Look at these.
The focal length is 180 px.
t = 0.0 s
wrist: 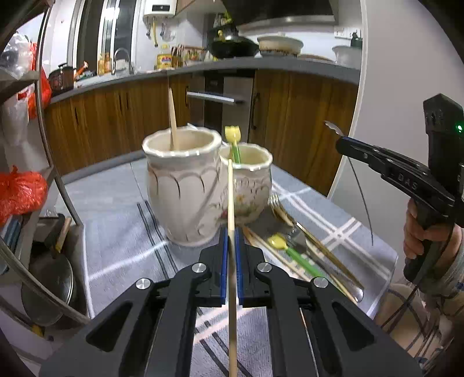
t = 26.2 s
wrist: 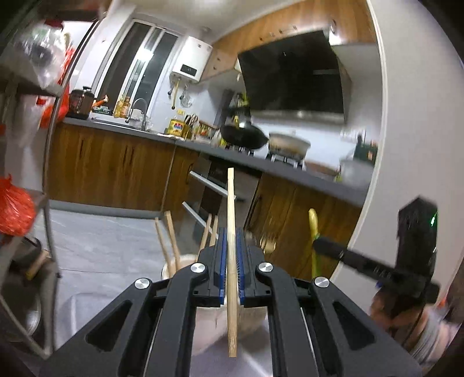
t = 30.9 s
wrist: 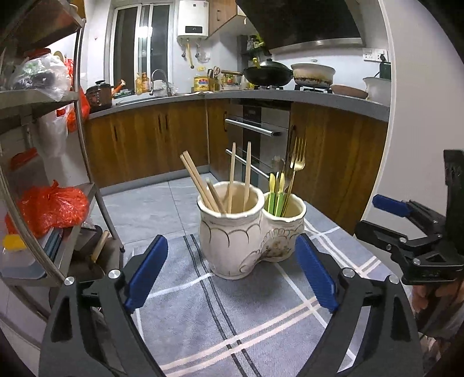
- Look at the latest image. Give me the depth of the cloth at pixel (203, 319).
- 19.4 cm
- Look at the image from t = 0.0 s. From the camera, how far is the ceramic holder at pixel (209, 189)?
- 17.7 cm
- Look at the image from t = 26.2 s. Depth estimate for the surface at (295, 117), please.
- 119.4 cm
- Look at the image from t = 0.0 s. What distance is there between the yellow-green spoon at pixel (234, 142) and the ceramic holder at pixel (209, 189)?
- 11.1 cm
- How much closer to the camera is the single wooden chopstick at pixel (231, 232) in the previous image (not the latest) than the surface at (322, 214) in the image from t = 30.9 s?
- 27.4 cm
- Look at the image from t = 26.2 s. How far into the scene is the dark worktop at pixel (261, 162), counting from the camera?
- 67.0 cm
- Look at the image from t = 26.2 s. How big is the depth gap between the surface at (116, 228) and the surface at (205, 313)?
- 107.3 cm
